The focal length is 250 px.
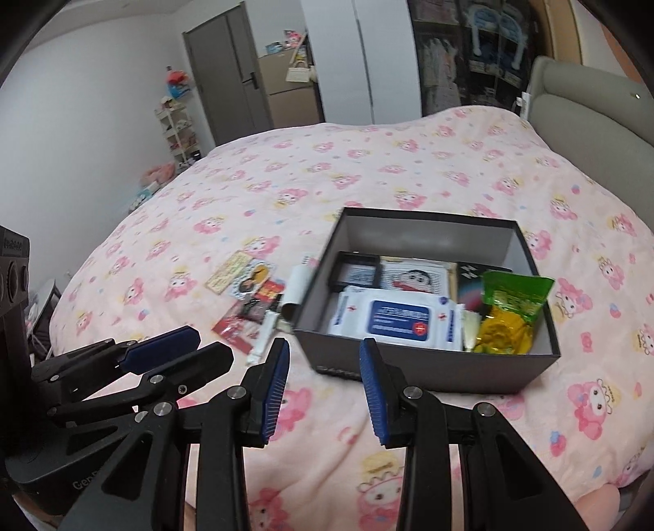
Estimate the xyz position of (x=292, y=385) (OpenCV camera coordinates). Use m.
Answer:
(-0.040, 0.140, 0.309)

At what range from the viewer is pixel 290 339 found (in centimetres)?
36.4

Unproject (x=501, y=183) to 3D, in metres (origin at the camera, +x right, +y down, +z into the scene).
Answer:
(0.485, -0.263, 0.525)

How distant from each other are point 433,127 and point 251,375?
3.717ft

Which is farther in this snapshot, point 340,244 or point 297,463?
point 340,244

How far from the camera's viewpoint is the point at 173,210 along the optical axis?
757mm

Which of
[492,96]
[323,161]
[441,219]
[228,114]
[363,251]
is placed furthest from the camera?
[228,114]

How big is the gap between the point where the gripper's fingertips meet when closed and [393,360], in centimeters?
13.8

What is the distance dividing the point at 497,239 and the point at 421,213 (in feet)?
0.465

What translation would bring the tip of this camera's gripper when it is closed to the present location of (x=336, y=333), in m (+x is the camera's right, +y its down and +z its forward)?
(0.014, 0.027, 0.165)

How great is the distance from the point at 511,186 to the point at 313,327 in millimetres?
629

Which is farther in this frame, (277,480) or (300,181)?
(300,181)

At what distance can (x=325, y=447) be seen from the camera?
0.795 ft

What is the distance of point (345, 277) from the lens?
38.6 cm

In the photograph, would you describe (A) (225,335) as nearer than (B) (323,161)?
Yes

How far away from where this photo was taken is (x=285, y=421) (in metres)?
0.275

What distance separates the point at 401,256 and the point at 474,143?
0.718 meters

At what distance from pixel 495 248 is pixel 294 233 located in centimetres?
40.0

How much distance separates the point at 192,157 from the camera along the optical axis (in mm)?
2226

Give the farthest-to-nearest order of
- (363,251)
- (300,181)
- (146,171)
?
(146,171)
(300,181)
(363,251)

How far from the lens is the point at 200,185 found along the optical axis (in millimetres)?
888

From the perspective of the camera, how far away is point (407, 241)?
40.8 cm

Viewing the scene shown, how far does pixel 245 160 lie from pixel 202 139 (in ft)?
6.948

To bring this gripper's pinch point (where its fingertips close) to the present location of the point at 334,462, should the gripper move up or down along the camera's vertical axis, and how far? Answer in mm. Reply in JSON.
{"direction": "down", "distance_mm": 167}

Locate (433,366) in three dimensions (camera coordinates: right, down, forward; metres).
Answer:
(0.111, 0.088, 0.227)

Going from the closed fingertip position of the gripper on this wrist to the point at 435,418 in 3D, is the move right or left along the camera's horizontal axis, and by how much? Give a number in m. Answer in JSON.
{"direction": "right", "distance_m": 0.033}

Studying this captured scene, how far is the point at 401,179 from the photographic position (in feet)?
2.077
